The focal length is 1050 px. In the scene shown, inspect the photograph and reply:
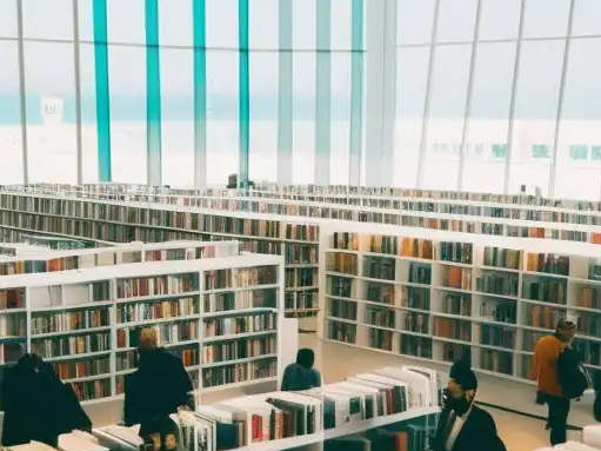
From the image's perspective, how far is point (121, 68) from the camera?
911 inches

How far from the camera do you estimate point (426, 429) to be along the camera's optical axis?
7270mm

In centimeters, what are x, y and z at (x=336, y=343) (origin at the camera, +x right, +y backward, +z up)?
(46, -1307, -147)

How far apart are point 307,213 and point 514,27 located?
346 inches

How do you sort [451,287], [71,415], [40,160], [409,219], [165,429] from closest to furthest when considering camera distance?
[165,429], [71,415], [451,287], [409,219], [40,160]

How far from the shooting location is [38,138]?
72.7 ft

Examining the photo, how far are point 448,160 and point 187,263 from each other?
14.4 meters

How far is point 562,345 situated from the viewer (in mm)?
8161

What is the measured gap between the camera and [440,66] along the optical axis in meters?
24.1

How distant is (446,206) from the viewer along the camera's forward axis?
60.0ft

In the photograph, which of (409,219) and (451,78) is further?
(451,78)

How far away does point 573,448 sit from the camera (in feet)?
18.4

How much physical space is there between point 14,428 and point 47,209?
1123cm

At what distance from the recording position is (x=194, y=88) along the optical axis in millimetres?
24176

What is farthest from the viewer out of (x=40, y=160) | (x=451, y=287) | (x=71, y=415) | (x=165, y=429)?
(x=40, y=160)

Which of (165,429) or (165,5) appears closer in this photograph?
(165,429)

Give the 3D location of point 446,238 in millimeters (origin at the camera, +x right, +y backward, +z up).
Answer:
(1656, -11810, -147)

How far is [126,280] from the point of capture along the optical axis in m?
10.4

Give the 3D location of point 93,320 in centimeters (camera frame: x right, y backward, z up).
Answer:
(-199, -1026, -93)

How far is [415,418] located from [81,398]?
4.22 metres

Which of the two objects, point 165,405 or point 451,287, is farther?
point 451,287

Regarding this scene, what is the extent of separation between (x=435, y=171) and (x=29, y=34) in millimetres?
9404

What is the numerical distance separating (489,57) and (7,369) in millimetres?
15609
